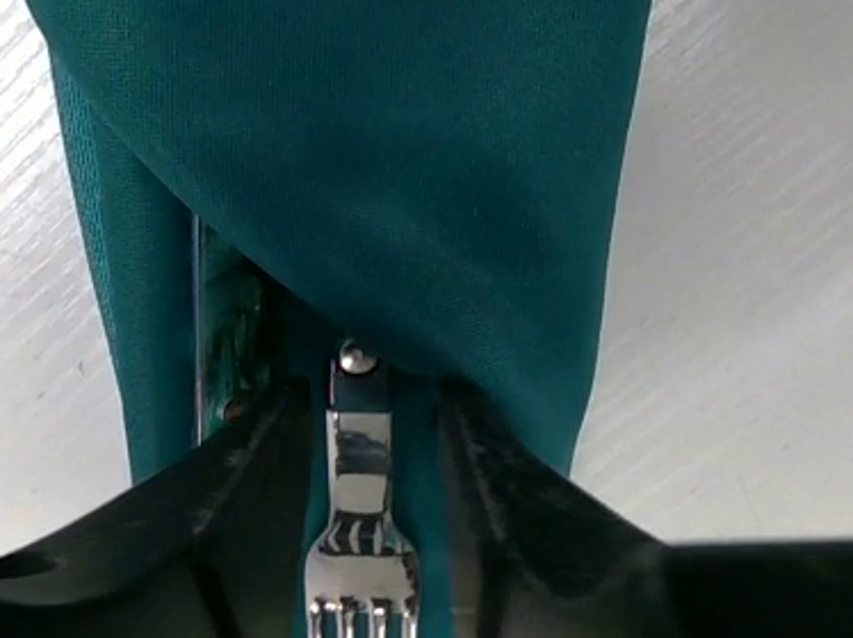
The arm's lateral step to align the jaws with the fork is 0.2 cm to the left.
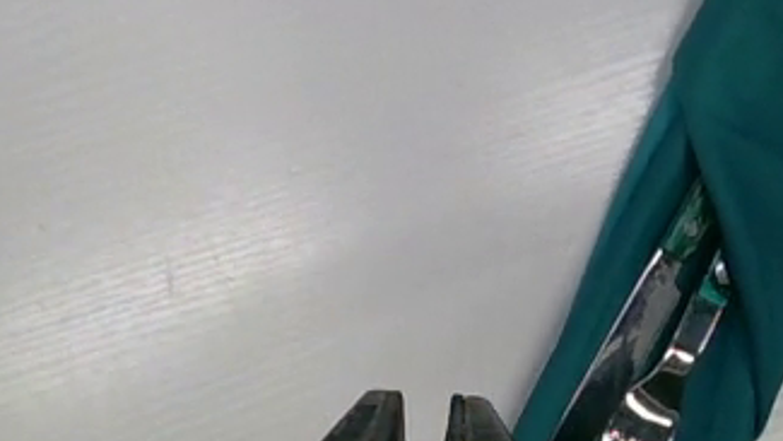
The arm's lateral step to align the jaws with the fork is 7.1 cm to the right.
